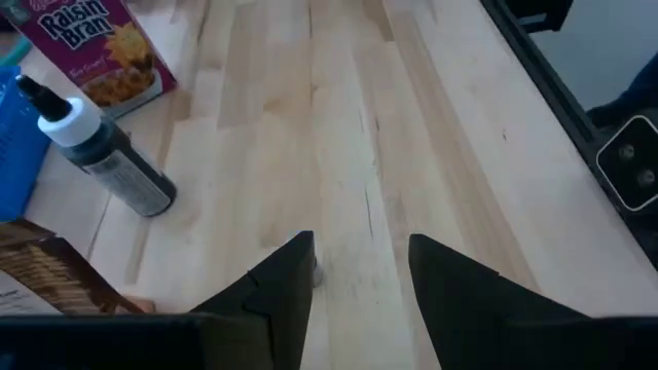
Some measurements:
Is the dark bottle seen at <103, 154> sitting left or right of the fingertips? left
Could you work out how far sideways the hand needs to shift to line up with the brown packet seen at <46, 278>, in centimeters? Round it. left by 13 centimeters
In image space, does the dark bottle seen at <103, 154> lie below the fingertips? no
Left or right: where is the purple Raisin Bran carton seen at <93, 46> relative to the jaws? left
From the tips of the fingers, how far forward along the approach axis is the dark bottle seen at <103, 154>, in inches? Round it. 4 inches
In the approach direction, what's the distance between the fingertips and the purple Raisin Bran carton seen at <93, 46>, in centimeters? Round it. 21 centimeters
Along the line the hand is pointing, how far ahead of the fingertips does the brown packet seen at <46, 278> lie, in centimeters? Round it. 2 centimeters
